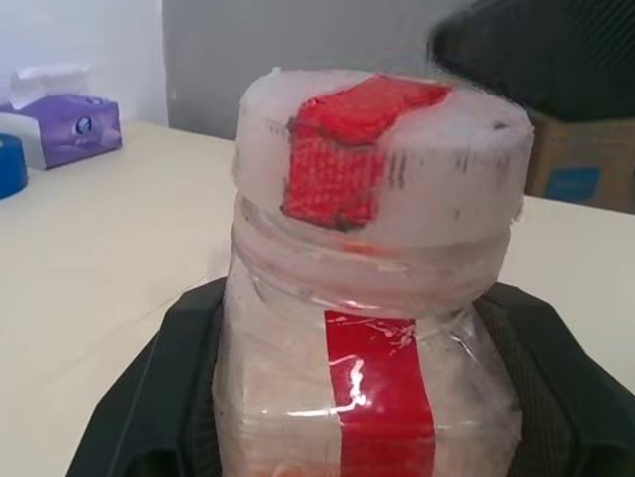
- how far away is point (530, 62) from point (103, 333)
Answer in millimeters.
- 297 mm
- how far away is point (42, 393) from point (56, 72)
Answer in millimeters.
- 456 mm
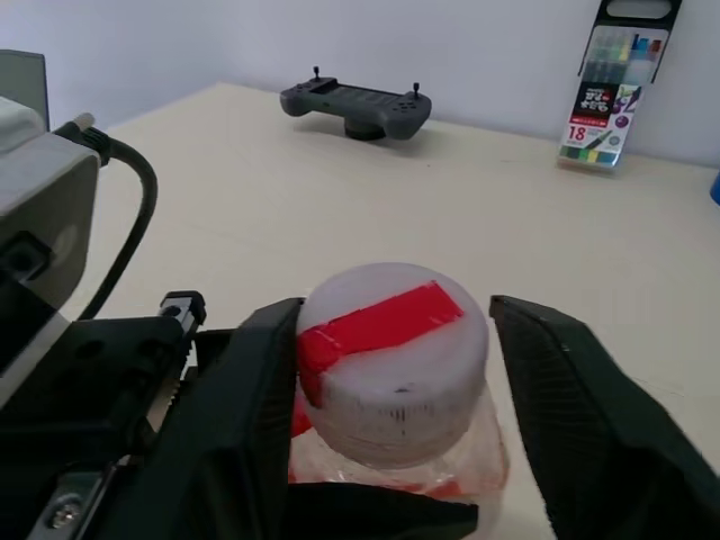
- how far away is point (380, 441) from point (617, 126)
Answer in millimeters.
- 533 mm
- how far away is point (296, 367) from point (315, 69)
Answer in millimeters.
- 615 mm
